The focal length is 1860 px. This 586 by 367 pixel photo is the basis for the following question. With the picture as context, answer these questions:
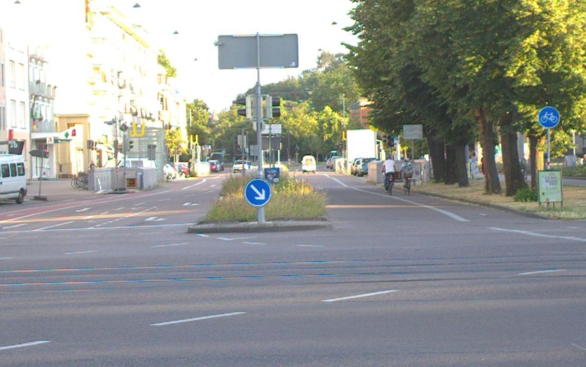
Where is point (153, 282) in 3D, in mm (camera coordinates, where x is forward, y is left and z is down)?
(23648, 1776, 1253)

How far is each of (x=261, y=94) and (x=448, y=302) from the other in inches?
1063

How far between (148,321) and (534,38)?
41.0 m

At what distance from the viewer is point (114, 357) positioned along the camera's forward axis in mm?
14995

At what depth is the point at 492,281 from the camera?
2224 centimetres

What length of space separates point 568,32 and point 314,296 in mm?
37652

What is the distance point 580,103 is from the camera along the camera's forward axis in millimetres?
58601

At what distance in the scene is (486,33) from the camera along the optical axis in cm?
6051

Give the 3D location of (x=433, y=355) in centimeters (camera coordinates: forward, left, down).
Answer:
(1491, -113, 137)

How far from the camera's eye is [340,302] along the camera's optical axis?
1973 centimetres

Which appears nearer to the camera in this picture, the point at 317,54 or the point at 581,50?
the point at 317,54

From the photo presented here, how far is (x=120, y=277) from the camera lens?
24.7 meters

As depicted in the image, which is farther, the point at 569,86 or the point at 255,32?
the point at 569,86

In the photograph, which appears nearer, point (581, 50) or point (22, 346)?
point (22, 346)

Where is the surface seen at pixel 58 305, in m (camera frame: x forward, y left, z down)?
(19.85, 2.50, 1.28)

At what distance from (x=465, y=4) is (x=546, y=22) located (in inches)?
139

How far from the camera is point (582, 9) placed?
186ft

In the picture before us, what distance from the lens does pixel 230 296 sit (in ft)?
67.5

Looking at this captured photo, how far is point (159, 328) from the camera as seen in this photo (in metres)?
17.2

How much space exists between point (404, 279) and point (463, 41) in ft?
136

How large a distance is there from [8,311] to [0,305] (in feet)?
2.16

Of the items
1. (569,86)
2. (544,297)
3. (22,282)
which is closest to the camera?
(544,297)

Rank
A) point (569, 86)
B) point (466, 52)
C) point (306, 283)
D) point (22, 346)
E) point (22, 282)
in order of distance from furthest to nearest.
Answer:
point (466, 52), point (569, 86), point (22, 282), point (306, 283), point (22, 346)
